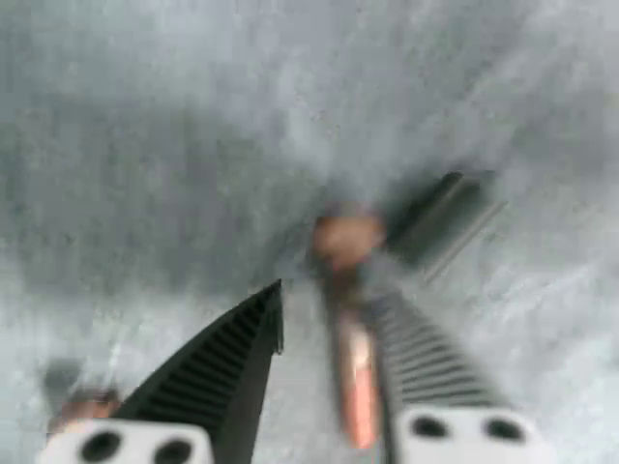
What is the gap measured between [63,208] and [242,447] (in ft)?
0.244

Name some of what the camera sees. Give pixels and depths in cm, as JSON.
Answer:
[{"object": "copper bolt", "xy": [350, 378], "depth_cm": 12.9}, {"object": "loose black sleeve", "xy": [445, 217], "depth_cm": 12.7}]

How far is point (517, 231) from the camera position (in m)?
0.135

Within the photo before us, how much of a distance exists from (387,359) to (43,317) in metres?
0.089

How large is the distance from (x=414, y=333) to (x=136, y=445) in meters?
0.062

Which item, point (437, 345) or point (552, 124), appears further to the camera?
point (552, 124)

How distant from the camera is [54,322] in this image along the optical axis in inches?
4.56

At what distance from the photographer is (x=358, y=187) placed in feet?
0.411

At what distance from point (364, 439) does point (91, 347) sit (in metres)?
0.082

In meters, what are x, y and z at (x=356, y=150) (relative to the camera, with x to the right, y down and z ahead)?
(0.013, -0.023, 0.124)

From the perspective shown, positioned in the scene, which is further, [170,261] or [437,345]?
[170,261]

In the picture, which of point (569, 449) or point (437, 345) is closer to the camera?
point (437, 345)

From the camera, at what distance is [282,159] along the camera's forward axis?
0.121 m

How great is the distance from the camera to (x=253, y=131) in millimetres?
119

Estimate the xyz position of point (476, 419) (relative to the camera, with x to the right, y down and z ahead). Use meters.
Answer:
(0.029, 0.033, 0.077)

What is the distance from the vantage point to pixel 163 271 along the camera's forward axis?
0.390ft

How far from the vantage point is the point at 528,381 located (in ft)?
0.466

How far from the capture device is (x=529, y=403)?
5.63 inches
